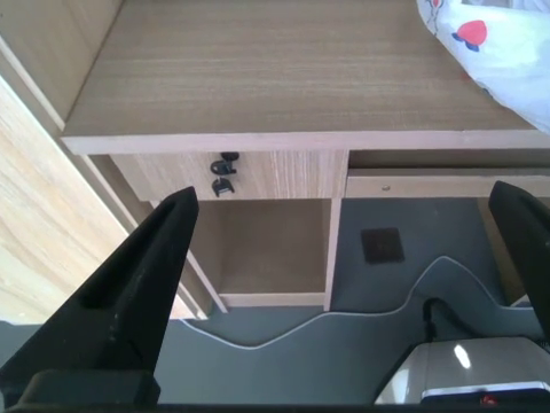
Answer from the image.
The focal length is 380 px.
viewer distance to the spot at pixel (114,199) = 56.0 cm.
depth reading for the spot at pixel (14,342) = 110.5 cm.
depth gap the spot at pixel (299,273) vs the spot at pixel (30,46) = 57.1 cm.
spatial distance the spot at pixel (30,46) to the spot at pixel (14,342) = 101.3 cm.
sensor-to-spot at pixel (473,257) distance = 106.2 cm.
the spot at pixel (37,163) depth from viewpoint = 47.5 cm.
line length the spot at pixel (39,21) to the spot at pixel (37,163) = 15.9 cm.
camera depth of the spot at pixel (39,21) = 41.3 cm.
